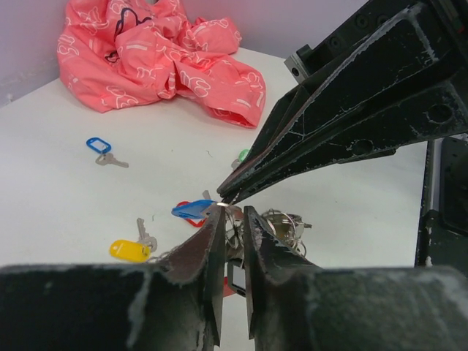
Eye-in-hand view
The side offset from the fingertips to the yellow-tagged key works out to 126mm left.
